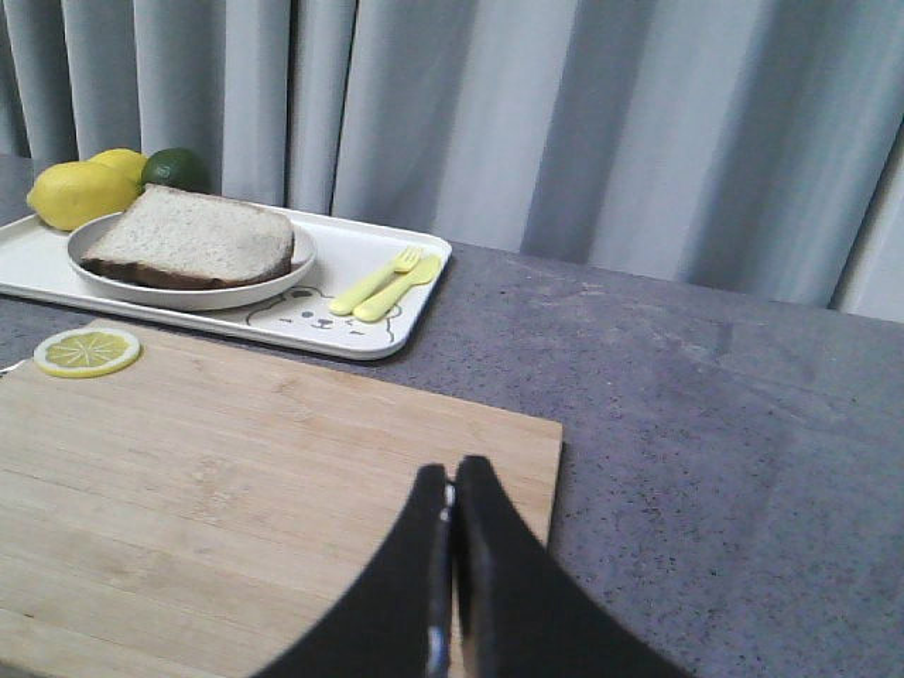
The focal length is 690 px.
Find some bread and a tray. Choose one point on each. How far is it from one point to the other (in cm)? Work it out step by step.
Bread: at (177, 239), depth ≈ 54.0 cm
Tray: at (293, 318), depth ≈ 54.4 cm
Gap in the image plane ≈ 10.7 cm
Depth gap = 54.4 − 54.0 = 0.4 cm
Total distance = √(gap in the image plane² + depth gap²) = √(10.7² + 0.4²) = 10.7 cm
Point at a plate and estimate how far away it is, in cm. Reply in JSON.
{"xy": [180, 300], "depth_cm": 51.0}
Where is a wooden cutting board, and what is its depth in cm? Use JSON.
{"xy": [199, 495], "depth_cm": 34.2}
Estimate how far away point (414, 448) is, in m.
0.395
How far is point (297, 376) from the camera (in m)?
0.446
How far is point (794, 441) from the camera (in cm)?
48.2
